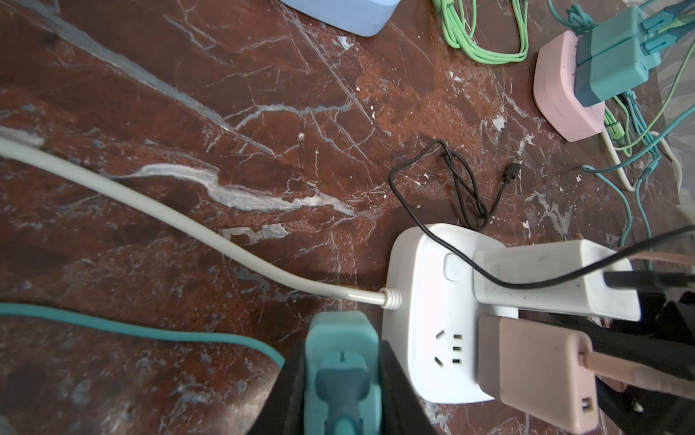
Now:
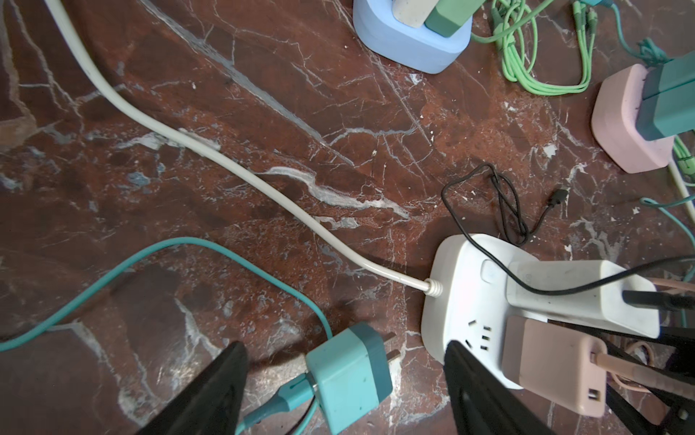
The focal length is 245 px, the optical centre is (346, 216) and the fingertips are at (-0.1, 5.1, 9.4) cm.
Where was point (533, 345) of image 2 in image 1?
[511, 351]
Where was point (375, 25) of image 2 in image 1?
out of view
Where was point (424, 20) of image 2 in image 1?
out of view
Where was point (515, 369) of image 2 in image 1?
[494, 382]
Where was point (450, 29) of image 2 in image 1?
out of view
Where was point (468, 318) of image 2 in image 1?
[435, 329]
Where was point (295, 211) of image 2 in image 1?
[187, 227]
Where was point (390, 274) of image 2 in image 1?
[335, 291]
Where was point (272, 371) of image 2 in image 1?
out of view
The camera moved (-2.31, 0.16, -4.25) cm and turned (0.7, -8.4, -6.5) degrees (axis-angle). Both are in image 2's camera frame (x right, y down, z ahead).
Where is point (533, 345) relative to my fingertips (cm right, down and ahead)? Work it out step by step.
In image 1: (511, 351)
Lens distortion: small
With the camera's turn undone = (511, 351) rotated by (-0.7, 8.4, 6.5) degrees = (551, 393)
Parallax in y = 393 - 345 = 48 px
Pixels from centre = 393 - 216 = 177 px
Depth = (focal length * move down - pixels from centre * move ahead) / parallax = (245 * 0.16 - 177 * (-4.25)) / 48 = (39.2 - (-752.25)) / 48 = 791.45 / 48 = 16.5 cm
Right of the camera ≈ 12.7 cm
Down from the camera ≈ 8.2 cm
From the fingertips = (right, down, depth) - fingertips = (12.7, 8.2, 16.5) - (-0.1, 5.1, 9.4) = (12.8, 3.1, 7.1) cm
Between the fingers? no
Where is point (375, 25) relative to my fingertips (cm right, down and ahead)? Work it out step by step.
In image 1: out of view, so can't triangulate
Estimated depth ≈ 18.3 cm
Right of the camera ≈ 2.2 cm
Down from the camera ≈ -13.4 cm
From the fingertips = (right, down, depth) - fingertips = (2.2, -13.4, 18.3) - (-0.1, 5.1, 9.4) = (2.3, -18.5, 8.9) cm
Between the fingers? no
